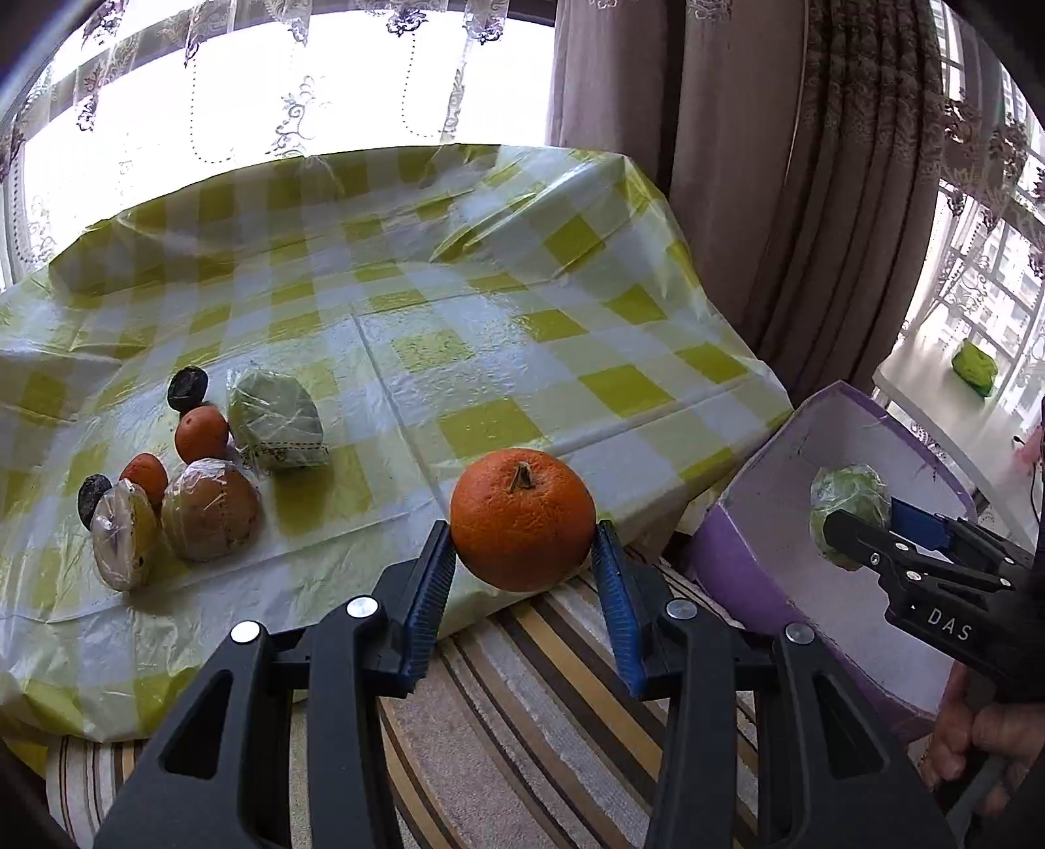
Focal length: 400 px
Prompt: Is a finger opening of 17mm too small for the orange at [520, 508]?
Response: Yep.

Prompt: To head to the dark ridged round fruit at [187, 390], should the purple-edged white box at [771, 578] move down or up in the image?
Response: Up.

Prompt: which way does the dark ridged round fruit at [187, 390] need to move to get to the purple-edged white box at [771, 578]? left or right?
Response: Right.

Prompt: Would a person carrying the dark ridged round fruit at [187, 390] over to the orange at [520, 508] have to move it toward the right or the left side of the photo?
Response: Right.

